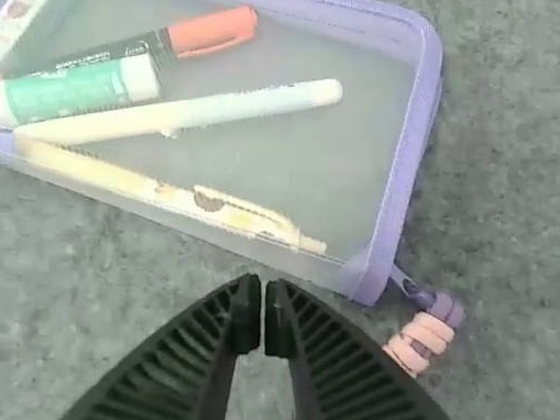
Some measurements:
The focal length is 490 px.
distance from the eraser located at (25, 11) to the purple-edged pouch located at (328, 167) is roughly 6.7 inches
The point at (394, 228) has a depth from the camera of 7.2 inches.
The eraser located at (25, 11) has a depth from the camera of 9.9 inches.
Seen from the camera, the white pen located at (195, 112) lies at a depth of 9.1 inches.
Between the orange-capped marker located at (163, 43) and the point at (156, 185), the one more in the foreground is the point at (156, 185).
